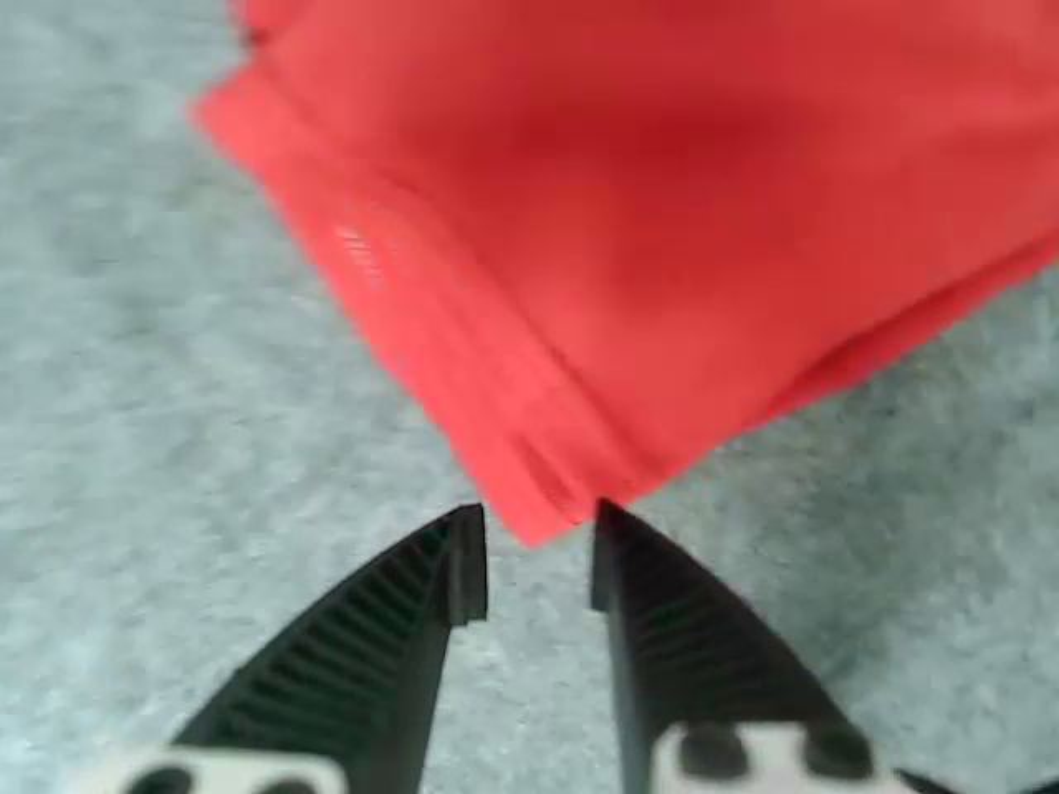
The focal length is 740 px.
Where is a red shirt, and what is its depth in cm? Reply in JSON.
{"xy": [662, 232], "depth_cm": 18.6}
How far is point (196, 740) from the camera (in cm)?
7.9
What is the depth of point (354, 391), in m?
0.203
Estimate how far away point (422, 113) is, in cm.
18.1
